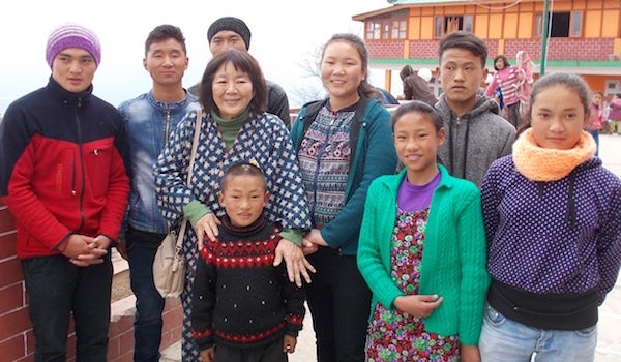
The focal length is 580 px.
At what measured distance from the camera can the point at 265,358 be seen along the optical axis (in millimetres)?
2508

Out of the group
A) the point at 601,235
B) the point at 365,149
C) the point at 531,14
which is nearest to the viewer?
the point at 601,235

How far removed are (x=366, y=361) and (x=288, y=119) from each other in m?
1.46

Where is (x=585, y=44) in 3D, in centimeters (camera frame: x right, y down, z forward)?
(1187, -588, 2522)

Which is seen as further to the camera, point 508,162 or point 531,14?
point 531,14

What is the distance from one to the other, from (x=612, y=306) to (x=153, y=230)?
3.45 meters

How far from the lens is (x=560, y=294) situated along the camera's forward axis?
2.07 m

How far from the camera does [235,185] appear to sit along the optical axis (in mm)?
2385

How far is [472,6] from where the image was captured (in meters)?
27.6

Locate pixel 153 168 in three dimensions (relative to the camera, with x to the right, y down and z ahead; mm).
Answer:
(-733, -61, 2730)

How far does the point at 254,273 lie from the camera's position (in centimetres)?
242

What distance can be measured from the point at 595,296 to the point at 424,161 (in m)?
0.79

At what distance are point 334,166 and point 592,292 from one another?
3.69 ft

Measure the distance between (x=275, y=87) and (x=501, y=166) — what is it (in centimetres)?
153

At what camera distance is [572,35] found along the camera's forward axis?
25.8 meters

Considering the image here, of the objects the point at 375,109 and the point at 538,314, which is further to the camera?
the point at 375,109

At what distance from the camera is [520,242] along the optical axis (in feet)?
7.01

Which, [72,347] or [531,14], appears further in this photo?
[531,14]

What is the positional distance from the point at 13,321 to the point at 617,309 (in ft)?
13.0

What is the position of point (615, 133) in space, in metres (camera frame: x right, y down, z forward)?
(11.22, -1.73, 21.50)

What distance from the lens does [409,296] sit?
2.30 meters

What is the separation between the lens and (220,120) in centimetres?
257

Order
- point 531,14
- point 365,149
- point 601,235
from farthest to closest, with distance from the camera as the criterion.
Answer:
1. point 531,14
2. point 365,149
3. point 601,235
